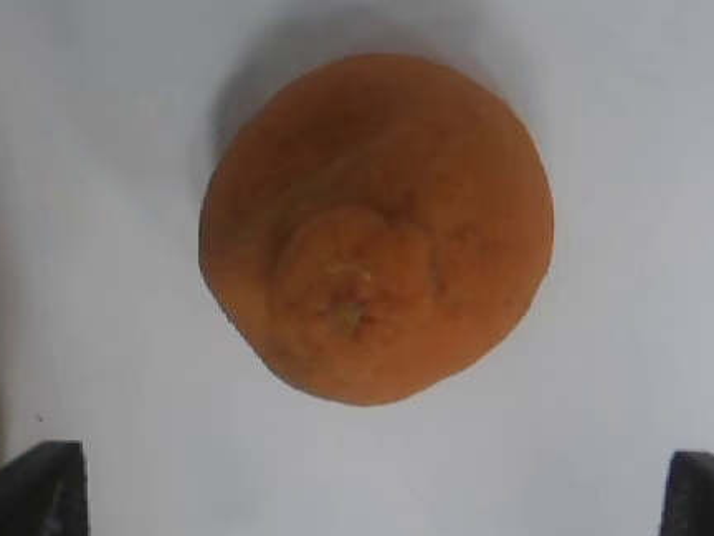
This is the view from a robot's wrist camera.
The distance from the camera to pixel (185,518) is 274 mm.
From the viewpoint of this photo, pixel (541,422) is 240 mm away.
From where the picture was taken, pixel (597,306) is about 226 mm away.
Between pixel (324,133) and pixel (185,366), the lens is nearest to pixel (324,133).
